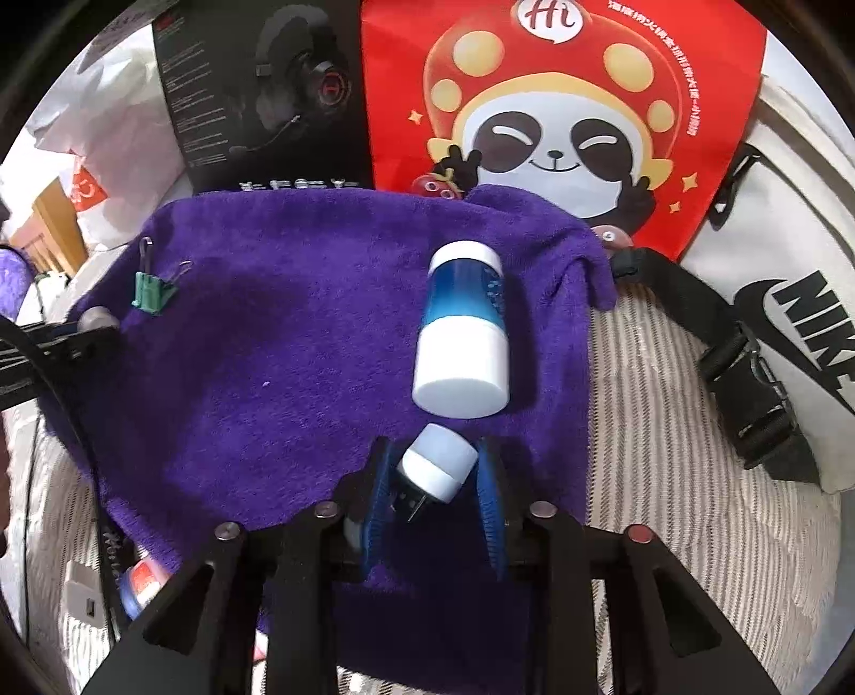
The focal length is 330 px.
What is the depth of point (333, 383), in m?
0.143
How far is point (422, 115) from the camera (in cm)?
15.0
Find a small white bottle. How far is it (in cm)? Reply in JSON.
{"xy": [461, 353], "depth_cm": 11.3}
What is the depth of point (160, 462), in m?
0.117
